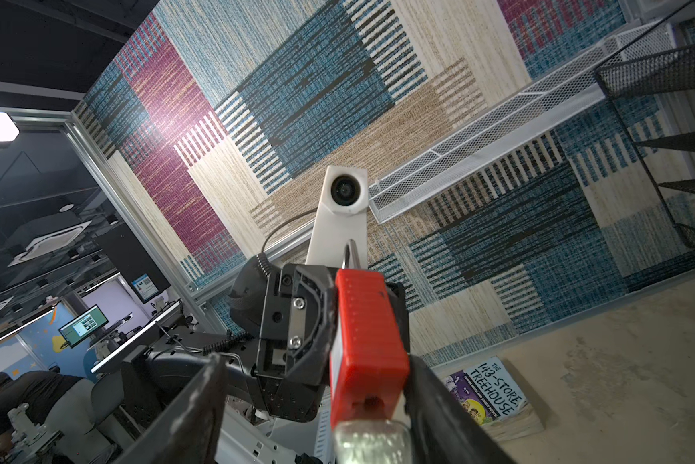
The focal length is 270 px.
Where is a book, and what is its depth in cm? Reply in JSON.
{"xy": [488, 396], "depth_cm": 45.5}
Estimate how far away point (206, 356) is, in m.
0.308
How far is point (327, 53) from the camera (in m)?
0.524
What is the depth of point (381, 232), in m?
0.603
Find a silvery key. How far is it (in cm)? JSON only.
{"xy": [368, 440], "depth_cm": 8.7}
